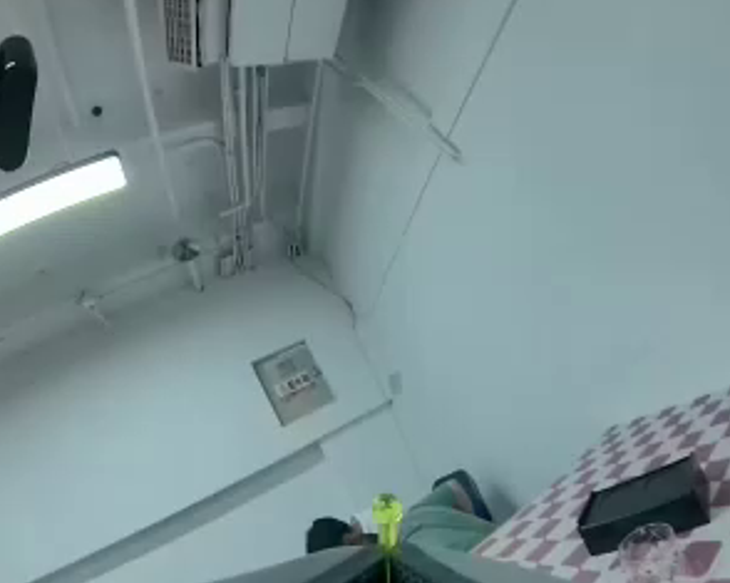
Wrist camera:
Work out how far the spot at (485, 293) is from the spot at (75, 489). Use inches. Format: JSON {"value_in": 117.0}
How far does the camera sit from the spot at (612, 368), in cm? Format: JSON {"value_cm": 120.0}
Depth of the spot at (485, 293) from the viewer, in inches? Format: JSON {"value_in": 67.8}
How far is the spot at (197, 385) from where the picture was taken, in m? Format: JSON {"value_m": 2.654}
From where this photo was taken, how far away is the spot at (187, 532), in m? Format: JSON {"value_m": 2.152}
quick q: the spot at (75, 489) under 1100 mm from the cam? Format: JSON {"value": false}
